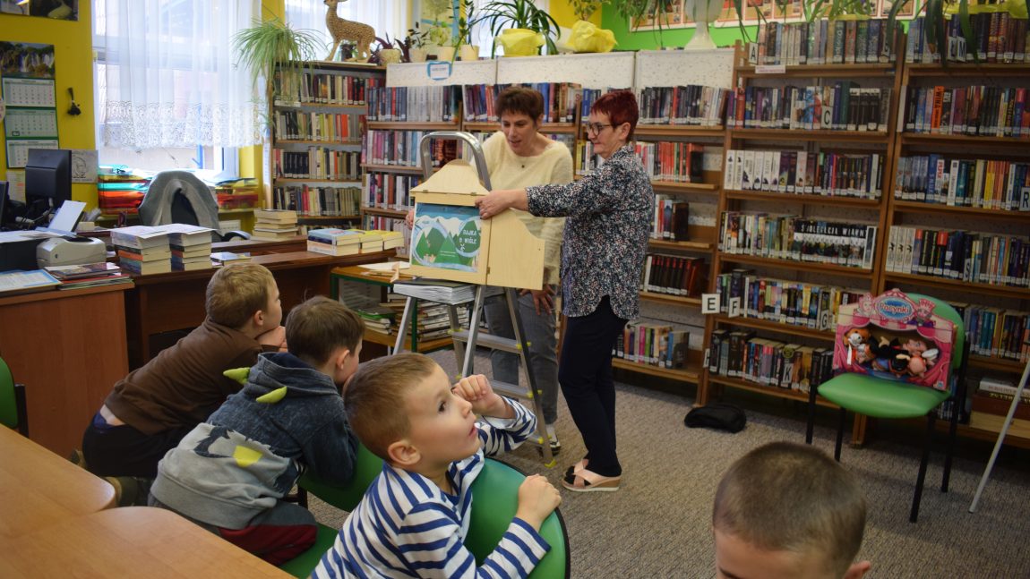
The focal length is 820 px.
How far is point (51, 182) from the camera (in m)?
4.316
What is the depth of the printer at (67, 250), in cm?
340.0
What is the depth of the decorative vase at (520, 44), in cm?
540.2
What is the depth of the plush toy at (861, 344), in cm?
350.8
